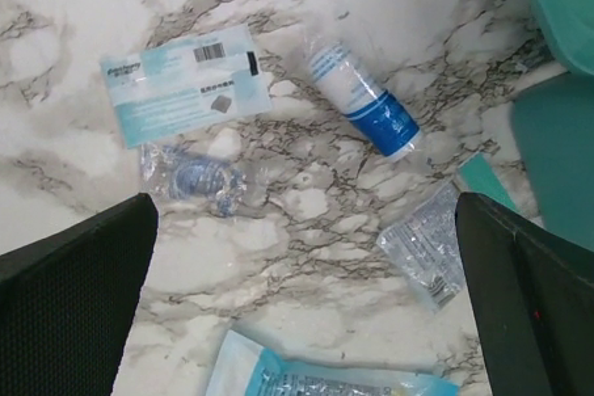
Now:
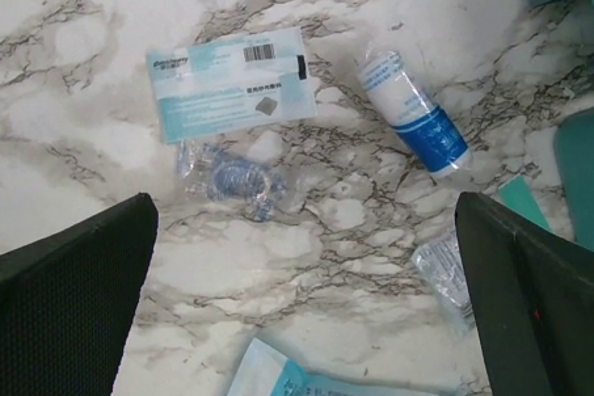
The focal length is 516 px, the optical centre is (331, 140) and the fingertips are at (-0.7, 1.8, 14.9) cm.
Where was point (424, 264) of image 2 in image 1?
[389, 247]
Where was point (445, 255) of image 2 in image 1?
[408, 236]
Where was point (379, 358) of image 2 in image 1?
[355, 341]
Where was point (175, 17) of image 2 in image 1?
[124, 24]
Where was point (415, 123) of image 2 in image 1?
[364, 109]
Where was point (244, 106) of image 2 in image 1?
[199, 106]
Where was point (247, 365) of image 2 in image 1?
[224, 356]
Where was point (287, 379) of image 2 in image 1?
[264, 367]
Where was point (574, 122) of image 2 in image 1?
[529, 96]
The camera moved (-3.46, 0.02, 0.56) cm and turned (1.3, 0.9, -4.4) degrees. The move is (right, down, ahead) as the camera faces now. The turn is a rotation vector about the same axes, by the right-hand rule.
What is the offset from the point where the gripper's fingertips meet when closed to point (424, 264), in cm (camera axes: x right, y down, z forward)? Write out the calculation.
Same point in image 1: (389, 247)
Lens distortion: small
Corrected for the turn = (389, 247) rotated by (-1.3, -0.9, 4.4) degrees = (372, 263)
Parallax in x = 372 - 424 = -52 px
Pixels from centre = 372 - 331 = 41 px
Depth = (focal length × move right - pixels from centre × move ahead) / parallax = (516 × (-3.46) - 41 × 0.56) / (-52) = (-1785.36 - 22.96) / (-52) = -1808.32 / (-52) = 34.8 cm
Right of the camera = (x - centre x) × depth / focal length = (424 - 331) × 34.8 / 516 = 6.3 cm
Down from the camera = (y - centre y) × depth / focal length = (264 - 140) × 34.8 / 516 = 8.4 cm
From the fingertips = (right, down, depth) - fingertips = (6.3, 8.4, 34.8) - (-0.7, 1.8, 14.9) = (7.0, 6.6, 19.9) cm
If I closed now, would that point be between the fingertips? no
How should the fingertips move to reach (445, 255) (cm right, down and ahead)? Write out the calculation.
Same point in image 1: (408, 236)
Lens distortion: small
Corrected for the turn = (408, 236) rotated by (-1.3, -0.9, 4.4) degrees = (392, 253)
Parallax in x = 392 - 445 = -53 px
Pixels from centre = 392 - 331 = 61 px
Depth = (focal length × move right - pixels from centre × move ahead) / parallax = (516 × (-3.46) - 61 × 0.56) / (-53) = (-1785.36 - 34.16) / (-53) = -1819.52 / (-53) = 34.3 cm
Right of the camera = (x - centre x) × depth / focal length = (445 - 331) × 34.3 / 516 = 7.6 cm
Down from the camera = (y - centre y) × depth / focal length = (255 - 140) × 34.3 / 516 = 7.6 cm
From the fingertips = (right, down, depth) - fingertips = (7.6, 7.6, 34.3) - (-0.7, 1.8, 14.9) = (8.3, 5.8, 19.4) cm
If I closed now, would that point be between the fingertips? no
